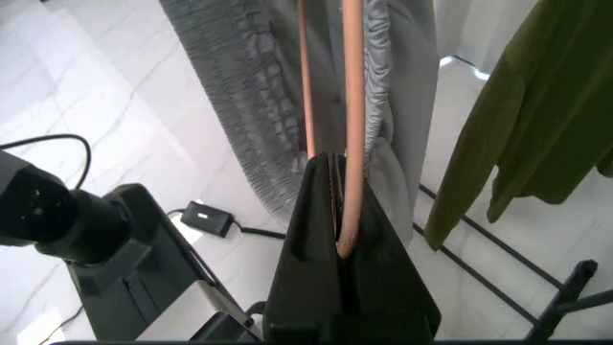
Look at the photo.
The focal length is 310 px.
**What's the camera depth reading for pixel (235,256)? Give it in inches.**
46.3 inches

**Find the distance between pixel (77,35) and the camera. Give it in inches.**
89.2 inches

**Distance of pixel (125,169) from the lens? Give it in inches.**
58.6 inches

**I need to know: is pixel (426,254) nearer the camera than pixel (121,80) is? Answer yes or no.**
Yes

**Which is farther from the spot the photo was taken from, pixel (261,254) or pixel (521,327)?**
Pixel (261,254)

